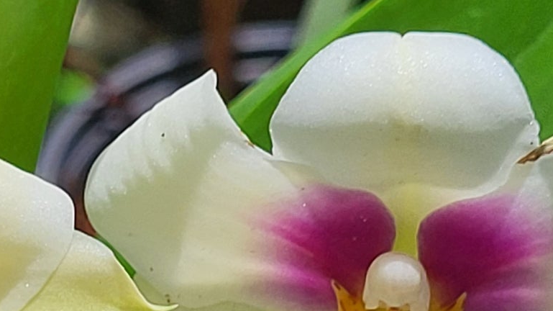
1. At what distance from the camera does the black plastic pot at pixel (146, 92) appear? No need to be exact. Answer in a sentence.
The black plastic pot at pixel (146, 92) appears at a camera distance of 20 inches.
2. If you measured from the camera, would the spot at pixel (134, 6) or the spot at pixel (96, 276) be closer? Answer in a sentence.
Between the spot at pixel (134, 6) and the spot at pixel (96, 276), the lens is nearest to the spot at pixel (96, 276).
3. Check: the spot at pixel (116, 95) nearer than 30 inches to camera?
yes
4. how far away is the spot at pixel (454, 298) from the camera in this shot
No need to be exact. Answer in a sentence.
The image puts the spot at pixel (454, 298) at a depth of 11 inches.
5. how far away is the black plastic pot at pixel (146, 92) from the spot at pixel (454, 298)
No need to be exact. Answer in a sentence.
The distance of the spot at pixel (454, 298) from the black plastic pot at pixel (146, 92) is about 10 inches.
